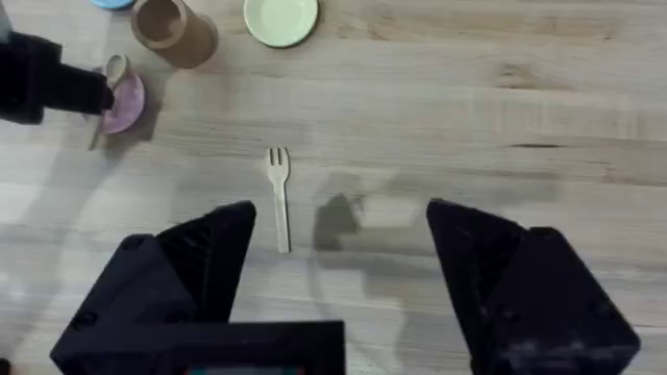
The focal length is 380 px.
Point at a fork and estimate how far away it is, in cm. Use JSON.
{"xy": [277, 196], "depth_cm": 40.4}
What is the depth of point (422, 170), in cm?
39.6
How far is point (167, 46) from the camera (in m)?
0.366
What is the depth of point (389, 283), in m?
0.395
